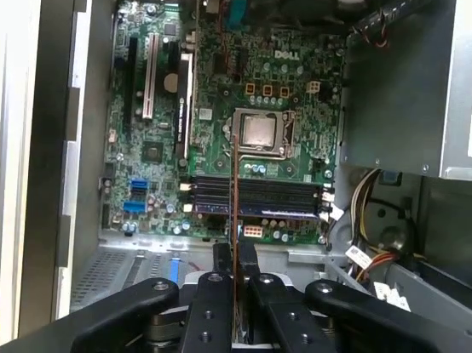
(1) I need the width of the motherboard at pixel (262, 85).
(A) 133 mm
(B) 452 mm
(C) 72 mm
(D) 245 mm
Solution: D
